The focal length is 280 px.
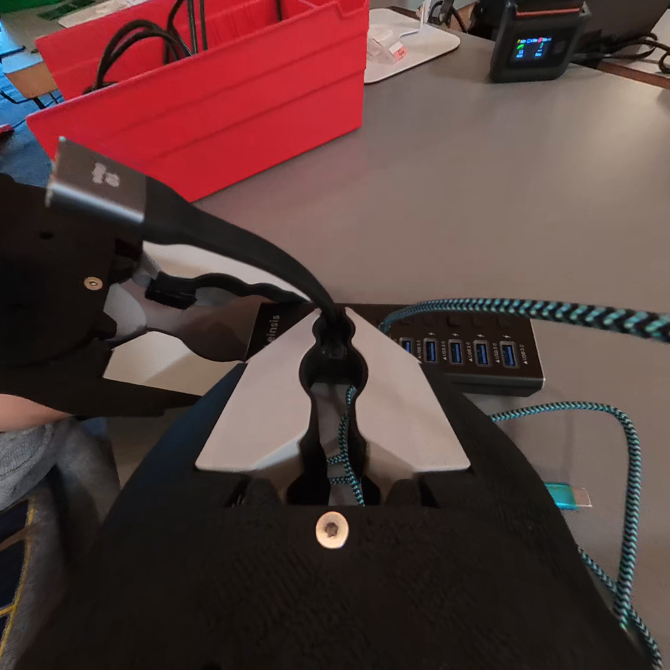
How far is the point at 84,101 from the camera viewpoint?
0.643 ft

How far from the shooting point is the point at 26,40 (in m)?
0.507

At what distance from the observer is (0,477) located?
0.569 ft

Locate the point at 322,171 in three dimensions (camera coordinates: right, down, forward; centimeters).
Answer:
(-1.3, -16.9, 29.2)

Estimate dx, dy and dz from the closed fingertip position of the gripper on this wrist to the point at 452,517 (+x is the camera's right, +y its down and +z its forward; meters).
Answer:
(0.022, 0.047, -0.101)

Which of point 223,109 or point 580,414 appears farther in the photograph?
point 223,109

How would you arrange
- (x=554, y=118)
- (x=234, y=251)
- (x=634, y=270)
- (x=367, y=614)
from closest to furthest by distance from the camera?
(x=367, y=614)
(x=234, y=251)
(x=634, y=270)
(x=554, y=118)

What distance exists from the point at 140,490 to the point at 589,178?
1.158ft

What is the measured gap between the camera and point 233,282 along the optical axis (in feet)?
0.513

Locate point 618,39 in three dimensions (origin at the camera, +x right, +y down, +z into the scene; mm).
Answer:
(340, -354, 337)

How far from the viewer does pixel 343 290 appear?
8.56 inches

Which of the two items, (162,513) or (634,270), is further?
(634,270)

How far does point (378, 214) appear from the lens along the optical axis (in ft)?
0.824

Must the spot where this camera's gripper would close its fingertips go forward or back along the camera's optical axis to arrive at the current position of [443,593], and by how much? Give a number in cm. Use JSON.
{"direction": "back", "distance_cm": 11.0}

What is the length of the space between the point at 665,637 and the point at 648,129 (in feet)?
1.224

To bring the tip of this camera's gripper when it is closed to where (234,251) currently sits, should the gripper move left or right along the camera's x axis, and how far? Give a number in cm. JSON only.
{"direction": "left", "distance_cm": 3.2}

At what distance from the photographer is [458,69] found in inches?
13.92

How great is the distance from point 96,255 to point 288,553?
135mm

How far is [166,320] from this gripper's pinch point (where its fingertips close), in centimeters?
15.3

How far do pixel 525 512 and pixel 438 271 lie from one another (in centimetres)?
18.4

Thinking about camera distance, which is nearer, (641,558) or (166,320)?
(641,558)

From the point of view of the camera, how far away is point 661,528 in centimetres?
12.9

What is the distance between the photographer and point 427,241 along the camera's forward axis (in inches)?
9.03

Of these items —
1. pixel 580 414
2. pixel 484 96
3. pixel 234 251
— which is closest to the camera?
pixel 234 251

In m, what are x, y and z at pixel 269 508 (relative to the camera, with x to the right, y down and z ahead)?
(-0.013, 0.033, 0.054)

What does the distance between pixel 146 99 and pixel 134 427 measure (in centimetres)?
24.0

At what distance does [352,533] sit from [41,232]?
15.0 cm
